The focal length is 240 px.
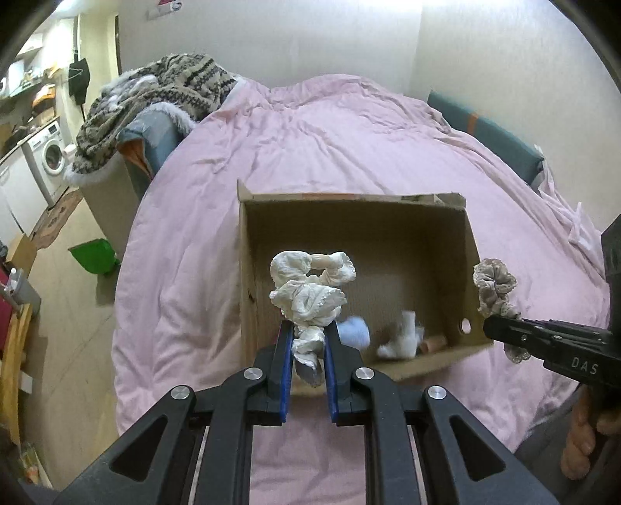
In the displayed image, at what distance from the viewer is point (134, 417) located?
0.658 feet

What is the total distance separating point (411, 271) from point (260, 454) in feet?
1.031

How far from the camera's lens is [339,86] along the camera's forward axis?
112.7 cm

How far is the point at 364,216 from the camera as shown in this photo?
0.268 m

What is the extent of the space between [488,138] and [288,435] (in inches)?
57.18

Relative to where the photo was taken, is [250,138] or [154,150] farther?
[250,138]

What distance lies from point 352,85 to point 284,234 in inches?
53.75

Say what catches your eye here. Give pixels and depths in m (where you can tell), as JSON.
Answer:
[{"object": "white satin scrunchie", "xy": [310, 288], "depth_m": 0.116}, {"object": "light blue plush", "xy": [354, 330], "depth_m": 0.224}, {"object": "open cardboard box", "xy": [248, 272]}, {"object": "grey scrunchie", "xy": [494, 286], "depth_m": 0.140}, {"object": "green dustpan", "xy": [93, 256]}, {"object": "pink duvet", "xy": [329, 136], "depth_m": 0.776}]

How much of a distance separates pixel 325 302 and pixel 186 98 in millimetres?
693

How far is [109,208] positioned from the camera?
59.5 centimetres

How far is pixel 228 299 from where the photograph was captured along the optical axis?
0.315 meters

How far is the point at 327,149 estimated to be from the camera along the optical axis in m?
0.696

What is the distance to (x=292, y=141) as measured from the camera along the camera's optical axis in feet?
2.366

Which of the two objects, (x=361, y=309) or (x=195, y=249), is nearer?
(x=361, y=309)

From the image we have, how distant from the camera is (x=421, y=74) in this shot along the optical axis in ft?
3.990

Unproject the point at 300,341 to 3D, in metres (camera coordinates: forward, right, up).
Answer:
(0.102, -0.003, -0.034)

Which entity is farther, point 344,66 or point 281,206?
point 344,66

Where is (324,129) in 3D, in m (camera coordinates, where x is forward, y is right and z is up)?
(0.827, 0.066, 0.524)
